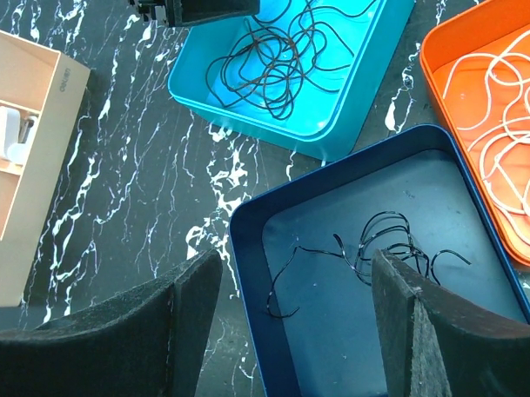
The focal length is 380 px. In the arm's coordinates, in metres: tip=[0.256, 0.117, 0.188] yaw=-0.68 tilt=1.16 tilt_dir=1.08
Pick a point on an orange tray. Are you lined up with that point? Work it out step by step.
Orange tray: pixel (482, 30)
Spot straight below the gripper: (387, 282)
Error right in the picture ≈ 0.091 m
Error up in the picture ≈ 0.187 m
Picture right, in the arm's axes = (cos(yaw), sin(yaw)) = (cos(-0.68), sin(-0.68)) = (0.778, -0.629)
Picture up, in the arm's axes = (-sin(yaw), cos(yaw)) = (0.629, 0.778)
Move = error right · picture right + error up · picture up = 0.091 · (0.778, -0.629) + 0.187 · (0.629, 0.778) = (0.188, 0.088) m
Goal = tip + move = (0.256, 0.117) + (0.188, 0.088) = (0.444, 0.205) m
Distance to move = √(0.188² + 0.088²) = 0.208 m
Lined up (within 0.02 m)? 0.208 ≥ 0.02, so no
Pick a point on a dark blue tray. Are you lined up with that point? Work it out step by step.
Dark blue tray: pixel (405, 175)
Spot straight below the gripper: (387, 282)
Error right in the picture ≈ 0.021 m
Error up in the picture ≈ 0.087 m
Picture right, in the arm's axes = (cos(yaw), sin(yaw)) = (cos(-0.68), sin(-0.68)) = (0.778, -0.629)
Picture up, in the arm's axes = (-sin(yaw), cos(yaw)) = (0.629, 0.778)
Move = error right · picture right + error up · picture up = 0.021 · (0.778, -0.629) + 0.087 · (0.629, 0.778) = (0.071, 0.054) m
Goal = tip + move = (0.256, 0.117) + (0.071, 0.054) = (0.327, 0.171) m
Distance to move = √(0.071² + 0.054²) = 0.089 m
Lined up (within 0.02 m)? 0.089 ≥ 0.02, so no
